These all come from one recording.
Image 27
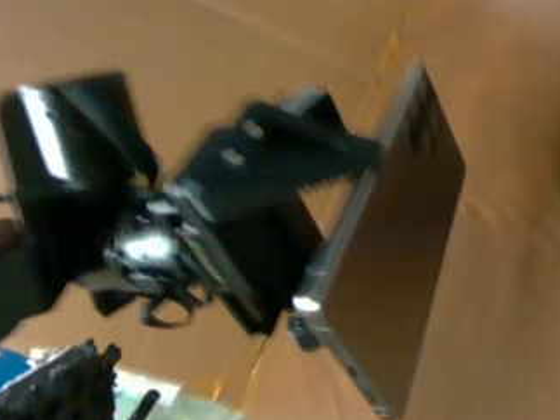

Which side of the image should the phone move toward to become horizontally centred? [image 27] Left.
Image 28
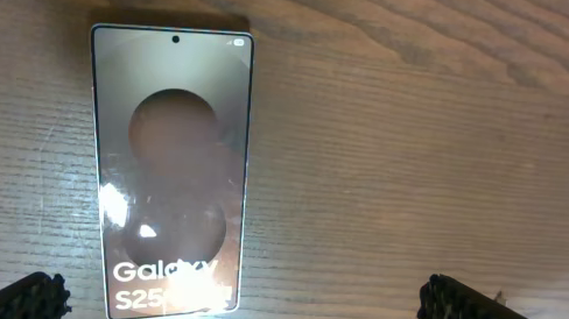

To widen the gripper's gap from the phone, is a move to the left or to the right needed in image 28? Right.
